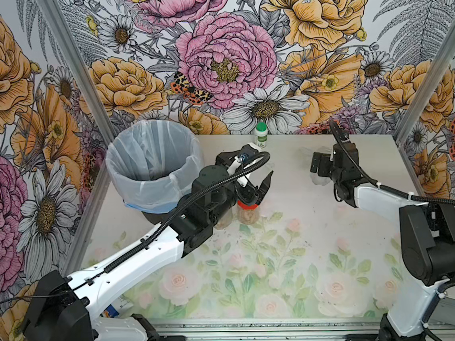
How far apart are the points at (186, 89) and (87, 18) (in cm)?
36.3
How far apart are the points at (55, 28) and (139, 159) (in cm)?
45.3
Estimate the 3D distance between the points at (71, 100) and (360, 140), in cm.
108.7
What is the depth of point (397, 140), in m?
1.262
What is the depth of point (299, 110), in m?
1.178
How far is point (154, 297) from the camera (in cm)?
83.9
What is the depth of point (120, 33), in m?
0.941
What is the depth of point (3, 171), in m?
0.711
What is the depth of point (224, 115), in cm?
119.7
